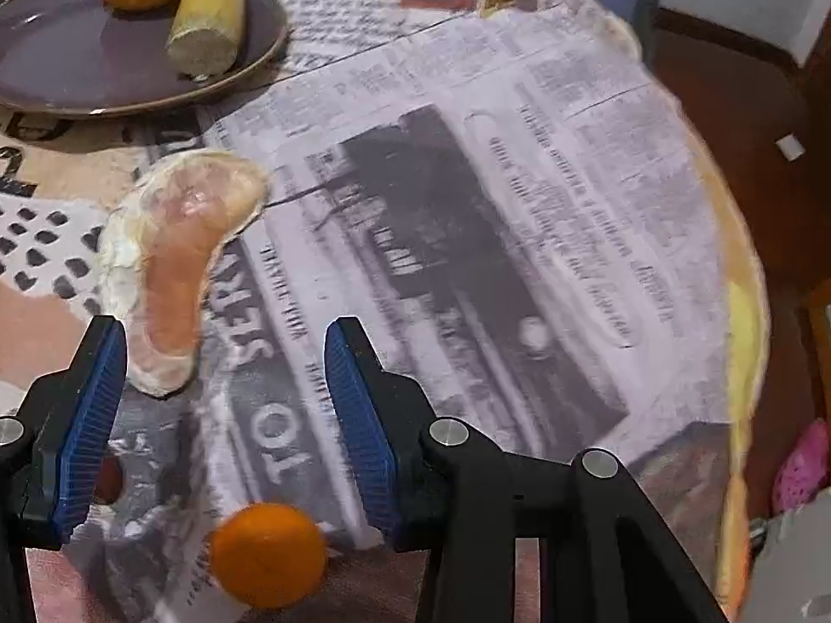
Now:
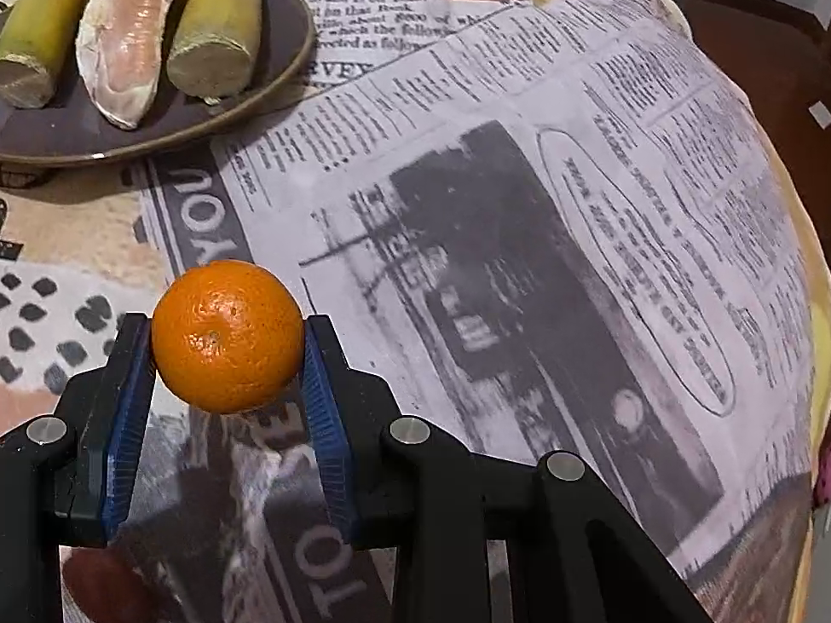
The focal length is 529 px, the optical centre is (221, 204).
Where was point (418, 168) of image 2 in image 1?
[364, 138]
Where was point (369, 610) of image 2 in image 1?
[311, 479]
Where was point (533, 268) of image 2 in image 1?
[455, 218]
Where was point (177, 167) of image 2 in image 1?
[169, 129]
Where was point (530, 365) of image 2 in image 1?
[449, 290]
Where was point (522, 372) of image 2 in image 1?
[442, 295]
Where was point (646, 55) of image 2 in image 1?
[576, 61]
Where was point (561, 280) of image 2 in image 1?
[478, 229]
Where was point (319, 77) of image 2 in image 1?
[289, 65]
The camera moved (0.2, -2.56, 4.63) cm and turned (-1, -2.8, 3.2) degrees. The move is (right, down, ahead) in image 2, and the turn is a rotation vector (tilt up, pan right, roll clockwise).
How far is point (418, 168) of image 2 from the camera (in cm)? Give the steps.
Match in image 1: (364, 138)
Lens distortion: too large to triangulate
Depth by eye ≈ 19.0 cm
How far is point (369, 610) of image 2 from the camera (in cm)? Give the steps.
Match in image 1: (311, 479)
Lens distortion: too large to triangulate
Depth by eye ≈ 10.9 cm
